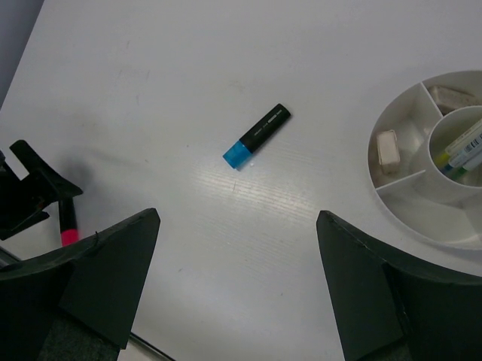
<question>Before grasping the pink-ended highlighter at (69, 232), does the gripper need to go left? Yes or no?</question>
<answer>Yes</answer>
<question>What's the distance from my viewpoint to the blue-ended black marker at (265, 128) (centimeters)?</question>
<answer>38.8 cm</answer>
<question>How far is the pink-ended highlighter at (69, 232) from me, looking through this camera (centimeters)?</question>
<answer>48.0 cm</answer>
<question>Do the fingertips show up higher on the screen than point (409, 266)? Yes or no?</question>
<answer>Yes</answer>
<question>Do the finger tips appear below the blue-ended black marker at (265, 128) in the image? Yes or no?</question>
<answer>Yes</answer>
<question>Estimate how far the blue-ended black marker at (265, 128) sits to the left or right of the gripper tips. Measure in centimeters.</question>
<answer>2.8 cm to the right</answer>
